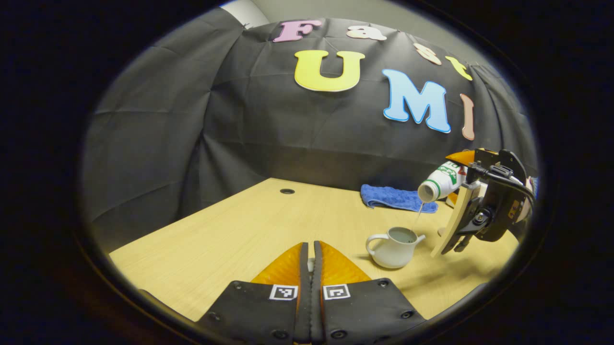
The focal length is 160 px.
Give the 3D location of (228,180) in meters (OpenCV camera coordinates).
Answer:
(-0.426, 0.040, 0.745)

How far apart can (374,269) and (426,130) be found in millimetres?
709

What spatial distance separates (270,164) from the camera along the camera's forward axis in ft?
2.389

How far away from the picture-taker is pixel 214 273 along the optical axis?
147 mm

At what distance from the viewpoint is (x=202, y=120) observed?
65.4 centimetres

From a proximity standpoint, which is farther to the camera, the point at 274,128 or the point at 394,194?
the point at 274,128

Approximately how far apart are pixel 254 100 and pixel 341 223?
71.6cm

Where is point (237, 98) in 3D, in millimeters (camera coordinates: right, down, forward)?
(-363, -450, 640)

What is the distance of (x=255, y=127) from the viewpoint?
67.4 centimetres

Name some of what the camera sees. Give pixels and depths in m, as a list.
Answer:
- lidless teapot (394, 246): 0.199 m

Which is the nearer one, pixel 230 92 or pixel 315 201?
pixel 315 201

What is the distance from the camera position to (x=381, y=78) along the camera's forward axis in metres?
0.550

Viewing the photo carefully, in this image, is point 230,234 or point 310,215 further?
point 310,215

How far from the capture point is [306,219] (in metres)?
0.390

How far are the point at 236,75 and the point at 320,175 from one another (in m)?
0.783

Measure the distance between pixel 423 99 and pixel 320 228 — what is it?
2.647ft

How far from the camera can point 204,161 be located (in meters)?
0.722

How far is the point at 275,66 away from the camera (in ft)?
1.982
